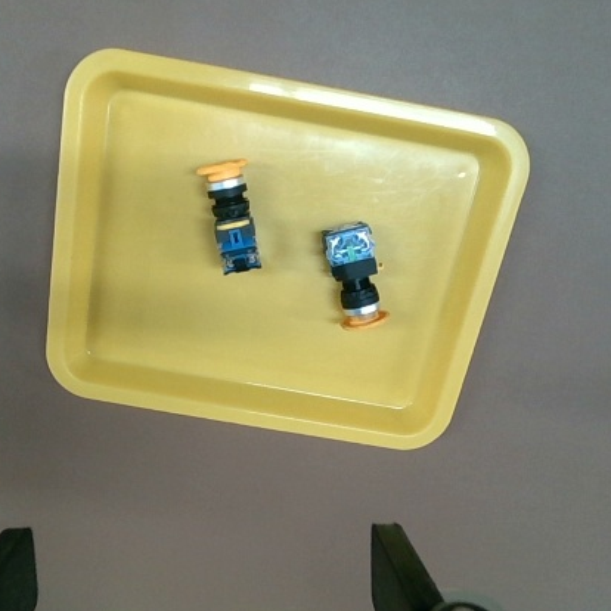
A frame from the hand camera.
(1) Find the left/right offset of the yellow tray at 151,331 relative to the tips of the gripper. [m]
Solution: 0.061m left.
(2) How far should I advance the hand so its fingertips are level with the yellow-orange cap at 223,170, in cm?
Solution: 25.2cm.
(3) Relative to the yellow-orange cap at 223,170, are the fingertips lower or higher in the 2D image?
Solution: Lower.
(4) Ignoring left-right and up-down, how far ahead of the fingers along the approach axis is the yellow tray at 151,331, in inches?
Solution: 12.6in.
